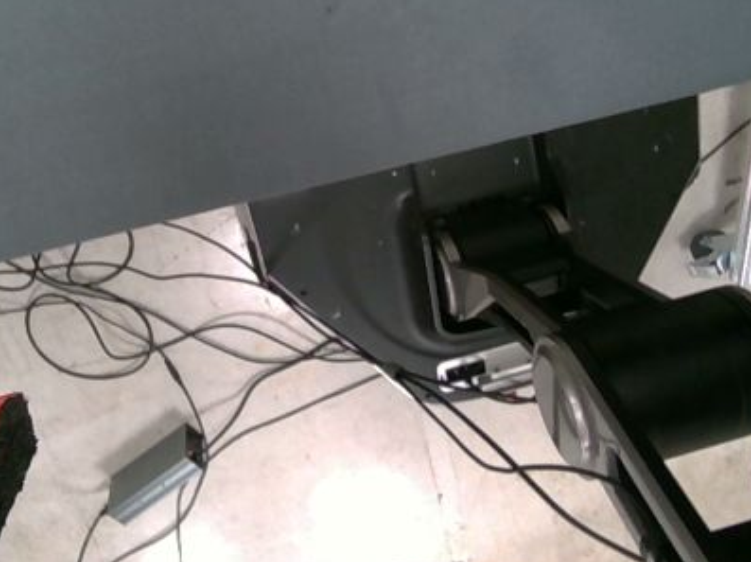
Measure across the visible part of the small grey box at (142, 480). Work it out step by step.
Actual span ~ 23.5 cm
Endpoints: (107, 506), (203, 439)
Span in pixels = sqrt((203 - 107)**2 + (506 - 439)**2) = 117 px
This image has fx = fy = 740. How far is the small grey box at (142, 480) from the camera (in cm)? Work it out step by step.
Depth = focal length * actual span / span in pixels = 740 * 23.5 / 117 = 148.6 cm
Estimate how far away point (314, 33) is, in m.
0.27
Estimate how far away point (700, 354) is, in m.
0.57
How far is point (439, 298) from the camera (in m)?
1.02
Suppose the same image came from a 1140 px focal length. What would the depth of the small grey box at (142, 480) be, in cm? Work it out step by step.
Depth = focal length * actual span / span in pixels = 1140 * 23.5 / 117 = 229.0 cm
